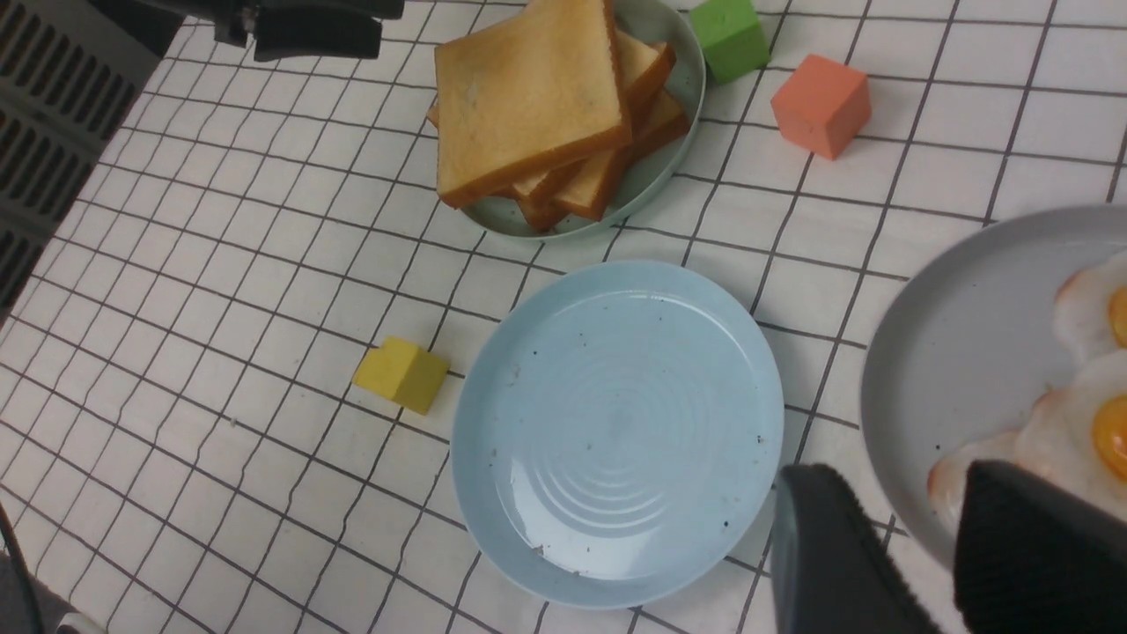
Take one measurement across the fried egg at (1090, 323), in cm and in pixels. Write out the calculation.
Actual span ≈ 4.3 cm
Edges: (1090, 268), (1090, 360)
Apparent span = 360 − 268 = 92 px
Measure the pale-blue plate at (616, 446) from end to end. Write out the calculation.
Actual span ≈ 18.5 cm
Edges: (510, 579), (723, 291)
Apparent span = √((723 − 510)² + (579 − 291)²) = 358 px
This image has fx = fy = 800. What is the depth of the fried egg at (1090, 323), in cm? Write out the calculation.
Distance = focal length × actual span ÷ apparent span = 800 × 4.3 ÷ 92 = 37.4 cm
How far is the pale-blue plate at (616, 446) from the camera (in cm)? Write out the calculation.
Distance = focal length × actual span ÷ apparent span = 800 × 18.5 ÷ 358 = 41.3 cm
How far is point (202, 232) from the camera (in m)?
0.66
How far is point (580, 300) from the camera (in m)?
0.47
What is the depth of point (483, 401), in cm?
46.8
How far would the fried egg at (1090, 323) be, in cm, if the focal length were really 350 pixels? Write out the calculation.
Distance = focal length × actual span ÷ apparent span = 350 × 4.3 ÷ 92 = 16.4 cm
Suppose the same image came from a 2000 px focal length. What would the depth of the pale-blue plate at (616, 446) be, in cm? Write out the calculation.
Distance = focal length × actual span ÷ apparent span = 2000 × 18.5 ÷ 358 = 103.4 cm
